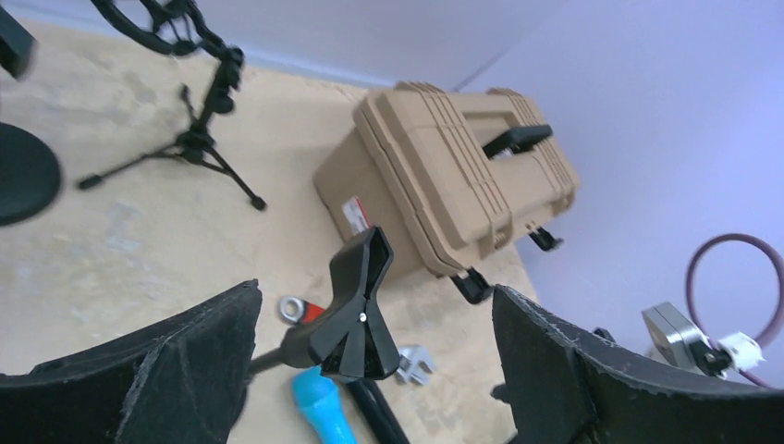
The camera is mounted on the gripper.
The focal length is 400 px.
Exercise: find the lateral displacement from the fingertips to the toolbox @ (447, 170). (Unit: centimetres) Answer: 6.8 centimetres right
